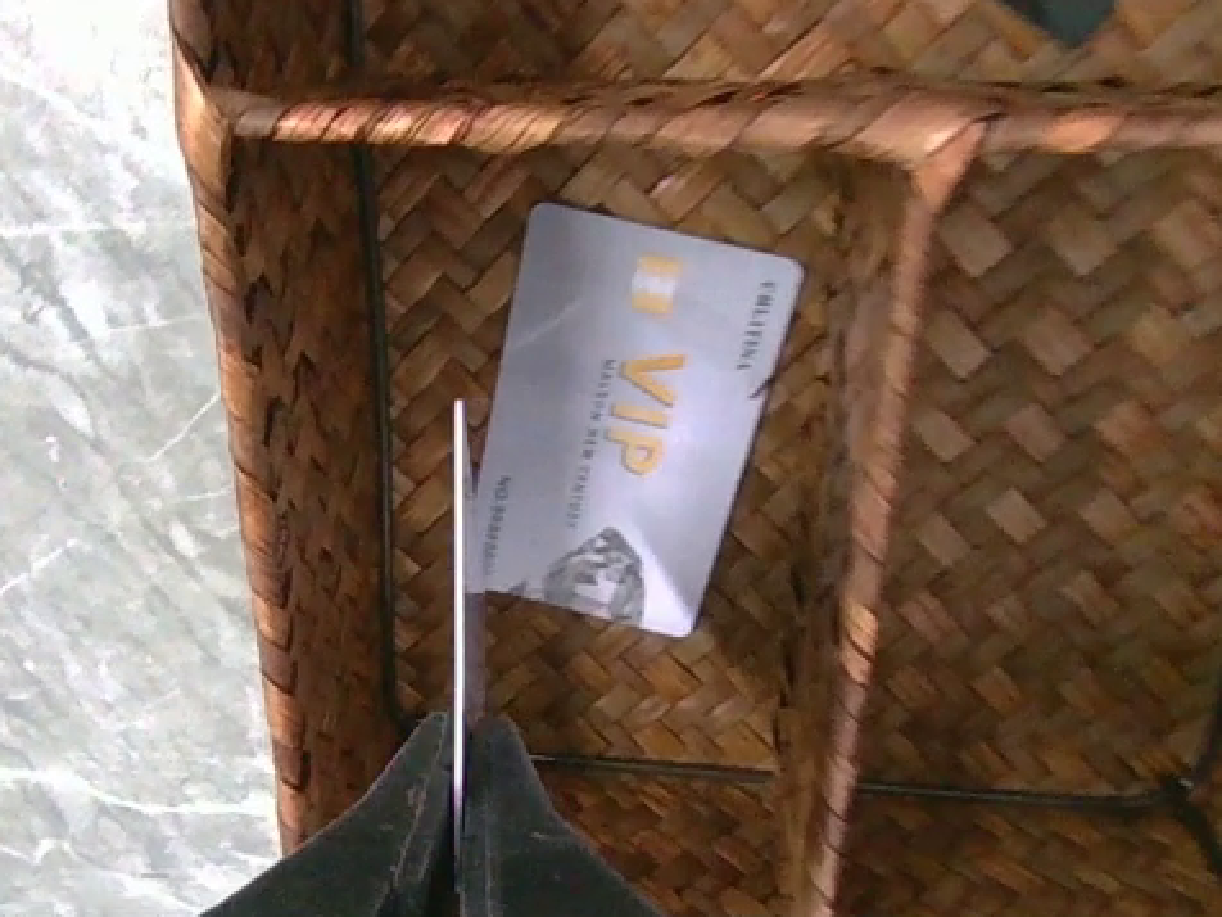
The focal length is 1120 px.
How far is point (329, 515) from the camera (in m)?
0.213
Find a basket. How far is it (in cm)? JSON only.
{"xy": [1110, 681], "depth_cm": 24.1}
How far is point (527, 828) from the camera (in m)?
0.101
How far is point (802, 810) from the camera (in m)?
0.208
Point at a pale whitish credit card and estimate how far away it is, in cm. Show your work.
Pixel: (650, 312)
Edge pixels: (582, 610), (668, 232)
Size in the image = √((668 - 582)² + (610 - 232)²) = 388 px
Real size ≈ 8.3 cm
Depth = focal length × real size / size in the image = 1120 × 8.3 / 388 = 24.0 cm
